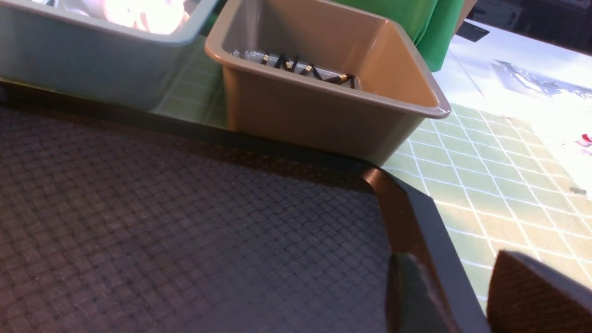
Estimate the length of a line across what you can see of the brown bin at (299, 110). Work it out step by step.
Physical span ≈ 22.4 cm
Edges: (205, 48), (449, 106)
Span in the image = √((449 − 205)² + (106 − 48)²) = 251 px
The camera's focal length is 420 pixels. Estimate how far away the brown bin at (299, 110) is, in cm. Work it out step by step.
Distance from the camera = focal length × physical span / span in the image = 420 × 22.4 / 251 = 37.5 cm
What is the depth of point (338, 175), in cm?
40.7
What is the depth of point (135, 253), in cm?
27.4
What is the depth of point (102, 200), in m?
0.305
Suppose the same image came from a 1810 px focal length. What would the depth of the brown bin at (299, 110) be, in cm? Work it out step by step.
Distance from the camera = focal length × physical span / span in the image = 1810 × 22.4 / 251 = 161.5 cm
